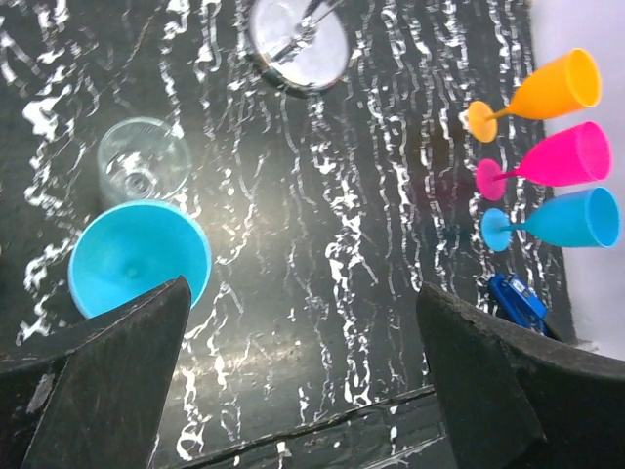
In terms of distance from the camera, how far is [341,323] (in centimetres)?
49.2

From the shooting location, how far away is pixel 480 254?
2.066ft

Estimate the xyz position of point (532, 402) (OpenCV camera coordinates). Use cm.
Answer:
(4.3, 3.1, 7.2)

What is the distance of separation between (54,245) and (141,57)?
219 millimetres

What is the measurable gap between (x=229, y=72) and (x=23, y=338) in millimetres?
351

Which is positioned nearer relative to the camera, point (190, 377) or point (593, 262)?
point (190, 377)

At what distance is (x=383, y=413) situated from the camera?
1.668 feet

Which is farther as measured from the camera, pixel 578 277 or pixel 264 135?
pixel 578 277

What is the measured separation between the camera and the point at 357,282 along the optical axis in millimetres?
511

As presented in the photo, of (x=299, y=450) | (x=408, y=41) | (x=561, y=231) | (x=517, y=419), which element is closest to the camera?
(x=517, y=419)

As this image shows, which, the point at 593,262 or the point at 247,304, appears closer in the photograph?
the point at 247,304

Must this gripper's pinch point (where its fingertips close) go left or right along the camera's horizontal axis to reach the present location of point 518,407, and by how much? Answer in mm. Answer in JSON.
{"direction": "right", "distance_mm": 45}

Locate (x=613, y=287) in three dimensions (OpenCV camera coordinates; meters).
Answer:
(0.577, 0.095, 0.708)

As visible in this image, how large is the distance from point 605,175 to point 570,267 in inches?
11.37

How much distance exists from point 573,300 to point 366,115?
1.857 feet

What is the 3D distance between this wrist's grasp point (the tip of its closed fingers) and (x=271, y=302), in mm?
310

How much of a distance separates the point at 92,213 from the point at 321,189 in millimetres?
266

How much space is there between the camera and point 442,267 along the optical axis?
1.925 feet

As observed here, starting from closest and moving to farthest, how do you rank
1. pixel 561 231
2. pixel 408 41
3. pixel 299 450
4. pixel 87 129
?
pixel 87 129 < pixel 299 450 < pixel 561 231 < pixel 408 41

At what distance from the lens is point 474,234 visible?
62.7cm

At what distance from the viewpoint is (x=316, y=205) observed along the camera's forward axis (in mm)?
495

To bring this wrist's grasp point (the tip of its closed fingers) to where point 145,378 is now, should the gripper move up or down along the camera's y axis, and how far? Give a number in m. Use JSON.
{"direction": "down", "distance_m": 0.022}

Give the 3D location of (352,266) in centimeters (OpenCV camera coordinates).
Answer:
(6.2, 3.9, 51.0)

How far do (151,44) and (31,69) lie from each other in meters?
0.121

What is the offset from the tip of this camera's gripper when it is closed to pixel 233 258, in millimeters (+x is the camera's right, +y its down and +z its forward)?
(-80, 5, 287)

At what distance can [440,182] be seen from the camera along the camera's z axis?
1.984 ft

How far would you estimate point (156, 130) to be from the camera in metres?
0.306
